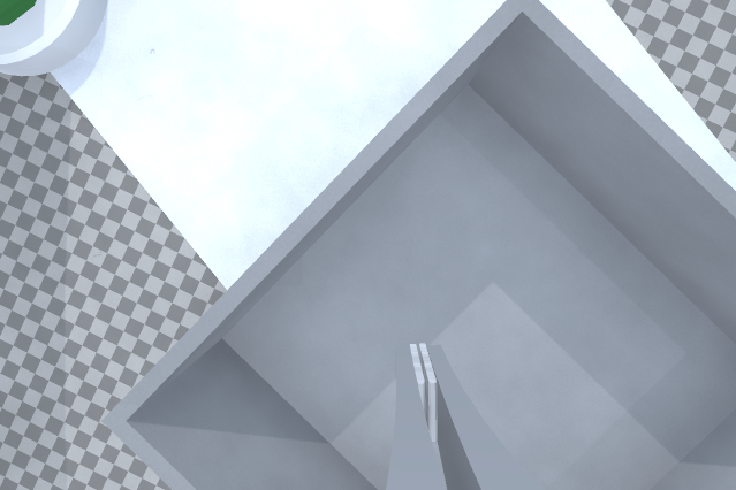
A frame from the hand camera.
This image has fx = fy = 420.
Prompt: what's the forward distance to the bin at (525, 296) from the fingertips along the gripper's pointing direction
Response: 0.085 m

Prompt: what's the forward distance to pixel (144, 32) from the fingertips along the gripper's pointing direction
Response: 0.094 m

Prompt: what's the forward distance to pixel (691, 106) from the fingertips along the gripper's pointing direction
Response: 0.091 m

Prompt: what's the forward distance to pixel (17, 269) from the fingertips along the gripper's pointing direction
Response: 0.091 m

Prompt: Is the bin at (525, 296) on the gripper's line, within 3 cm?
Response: no

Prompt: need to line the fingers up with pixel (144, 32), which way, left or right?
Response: left

